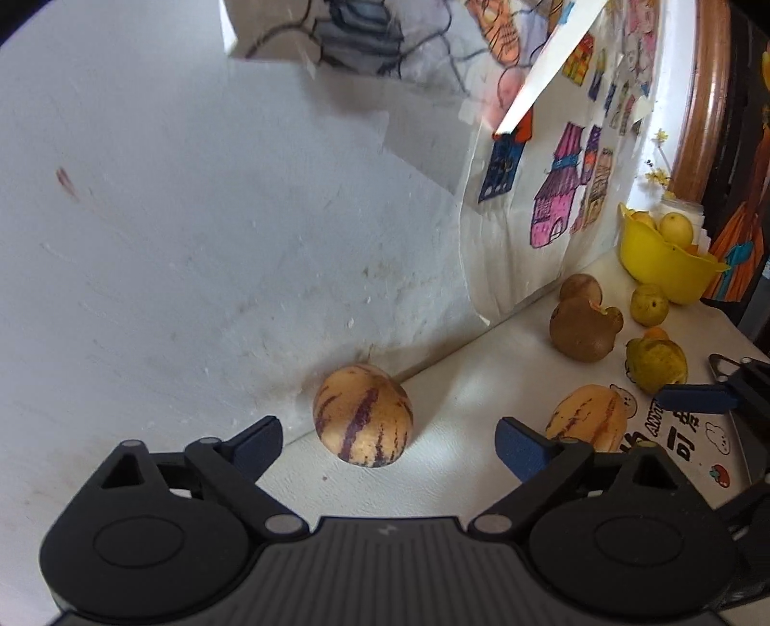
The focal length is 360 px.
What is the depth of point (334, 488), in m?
0.165
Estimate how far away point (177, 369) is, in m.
0.117
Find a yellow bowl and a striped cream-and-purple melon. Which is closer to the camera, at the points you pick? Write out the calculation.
Yellow bowl: at (667, 260), depth: about 38.6 cm
Striped cream-and-purple melon: at (362, 415), depth: about 15.5 cm
Comparison: 15.5 < 38.6
Closer to the camera: striped cream-and-purple melon
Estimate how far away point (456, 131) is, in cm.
15.0
